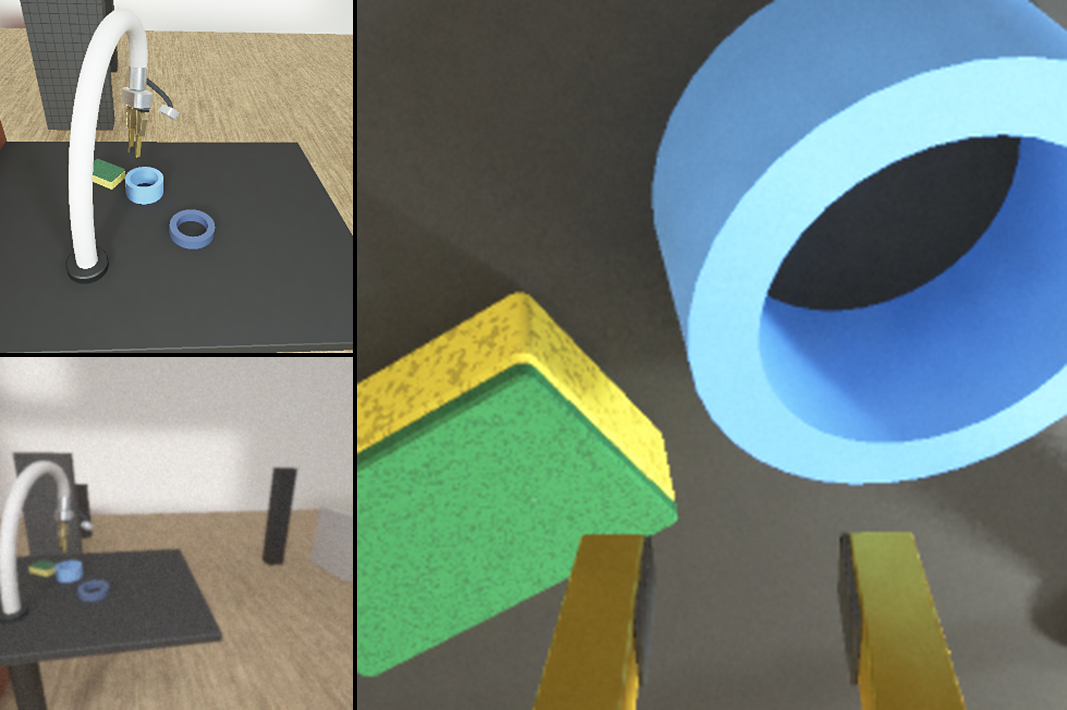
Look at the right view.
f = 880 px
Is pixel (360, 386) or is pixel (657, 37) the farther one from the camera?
pixel (360, 386)
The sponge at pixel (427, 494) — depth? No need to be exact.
approximately 0.20 meters
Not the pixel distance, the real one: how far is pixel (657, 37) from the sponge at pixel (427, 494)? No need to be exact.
approximately 0.11 meters
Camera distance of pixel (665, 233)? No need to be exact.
approximately 0.18 meters
